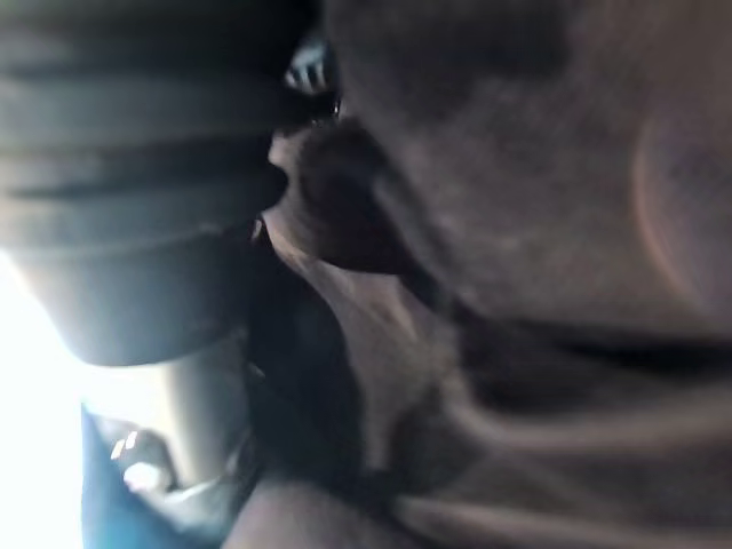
Question: If you measured straight from the spot at pixel (92, 33) to the spot at pixel (699, 82) with a ruler, what would you get?
Answer: ~14 centimetres.

Question: Tell me the distance between the spot at pixel (44, 232) and the spot at pixel (125, 72).
Answer: ~5 centimetres.

Question: does the spot at pixel (699, 82) sit further than 5 centimetres away from the lens
Answer: Yes.

Question: need distance the spot at pixel (20, 92) to the spot at pixel (69, 192)
Answer: ~2 centimetres.

Question: Say the depth of the spot at pixel (125, 72).
Answer: ~8 centimetres.

Question: What's the distance from my viewpoint to the spot at pixel (92, 33)?
Answer: ~8 centimetres.

Question: Can you tell how far the spot at pixel (69, 192) is from the camera?
Answer: ~9 centimetres.

Question: Please report the distance between the lens and the spot at pixel (44, 232).
Answer: ~9 centimetres.

